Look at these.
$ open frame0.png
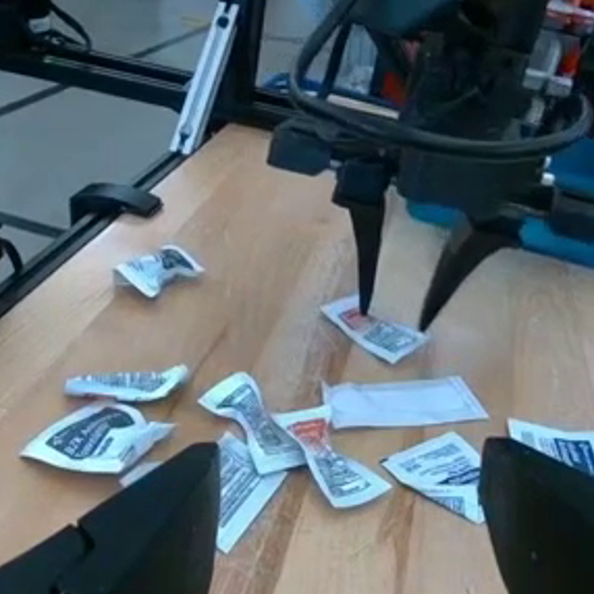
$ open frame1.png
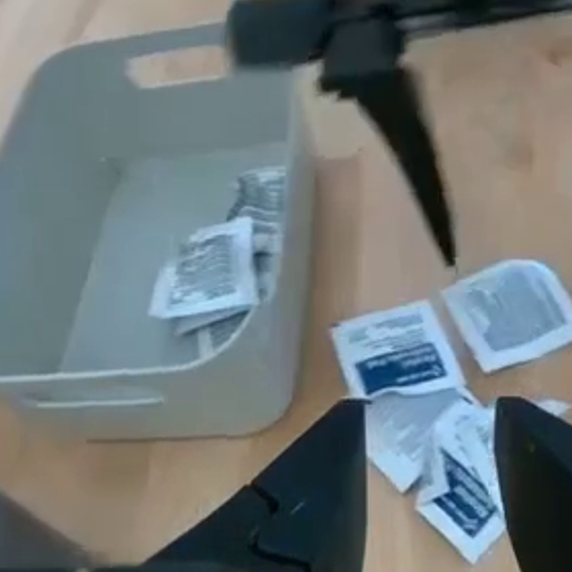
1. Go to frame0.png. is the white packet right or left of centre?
Left.
